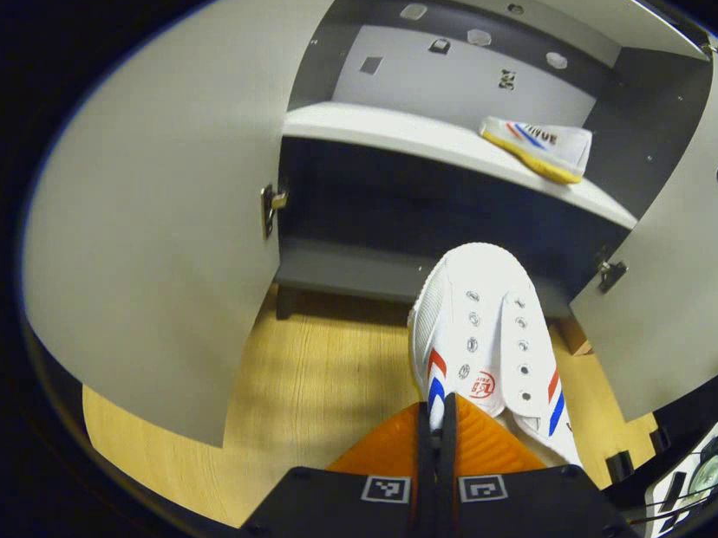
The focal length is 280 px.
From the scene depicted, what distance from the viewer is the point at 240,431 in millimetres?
329

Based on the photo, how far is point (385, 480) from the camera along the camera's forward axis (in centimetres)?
6.1

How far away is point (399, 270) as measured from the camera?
46.5 centimetres

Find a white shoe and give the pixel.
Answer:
(488, 334)

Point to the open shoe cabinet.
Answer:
(389, 200)

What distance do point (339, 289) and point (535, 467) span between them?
386mm

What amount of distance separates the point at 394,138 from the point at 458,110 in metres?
0.244

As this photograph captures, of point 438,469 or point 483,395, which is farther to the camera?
point 483,395

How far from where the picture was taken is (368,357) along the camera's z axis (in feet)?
1.489

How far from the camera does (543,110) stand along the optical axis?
0.367 m

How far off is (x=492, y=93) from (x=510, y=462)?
0.573 metres

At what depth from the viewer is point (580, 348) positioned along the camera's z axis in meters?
0.451

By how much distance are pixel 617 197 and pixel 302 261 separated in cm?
62.0

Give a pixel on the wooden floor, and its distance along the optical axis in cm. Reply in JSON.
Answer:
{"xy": [306, 395], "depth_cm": 39.0}

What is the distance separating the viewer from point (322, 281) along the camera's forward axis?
1.421 ft

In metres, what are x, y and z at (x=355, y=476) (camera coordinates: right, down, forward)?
(-0.007, 0.071, 0.063)

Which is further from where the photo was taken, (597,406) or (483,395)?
(597,406)

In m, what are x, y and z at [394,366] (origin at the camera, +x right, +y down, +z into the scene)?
(0.054, 0.187, 0.443)

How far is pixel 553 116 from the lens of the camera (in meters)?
0.370

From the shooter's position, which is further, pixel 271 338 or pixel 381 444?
pixel 271 338
